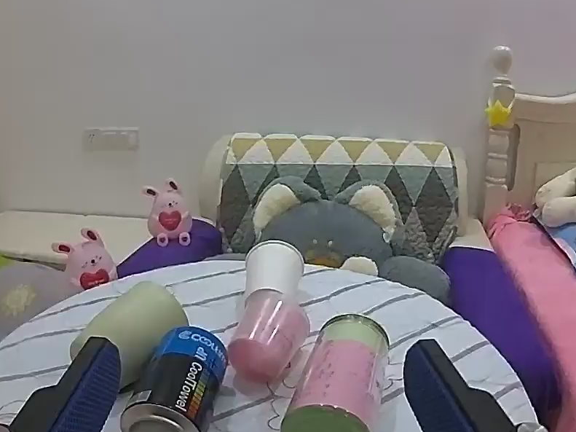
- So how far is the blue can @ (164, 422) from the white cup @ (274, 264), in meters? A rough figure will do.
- Approx. 0.26 m
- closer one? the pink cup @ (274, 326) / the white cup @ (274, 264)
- The pink cup
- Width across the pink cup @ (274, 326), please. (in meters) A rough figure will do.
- Approx. 0.06 m
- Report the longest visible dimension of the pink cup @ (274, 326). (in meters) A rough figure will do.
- Approx. 0.09 m
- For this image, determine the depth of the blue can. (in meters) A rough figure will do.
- Approx. 0.29 m
